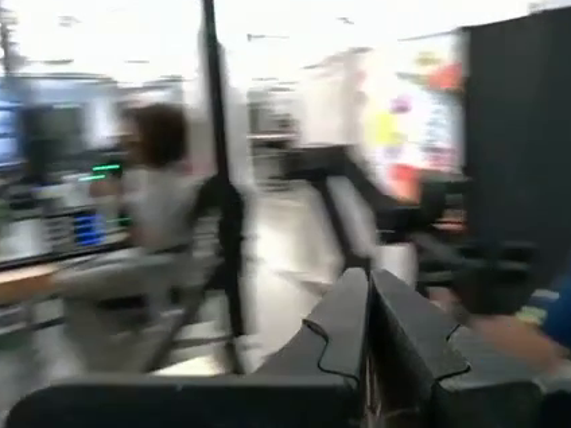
The distance between the lens and the spot at 555,31 is 1.51 metres.
The spot at 399,96 is more remote from the camera than the spot at 128,121 by 0.68 metres.
Measured from the camera, the spot at 334,209 is 0.79 metres away.
For the spot at 415,74 versus the spot at 445,369, the deeper object is the spot at 415,74.
Measured in 3D, the distance from the spot at 445,369 to the spot at 555,31 is 1.88 metres.
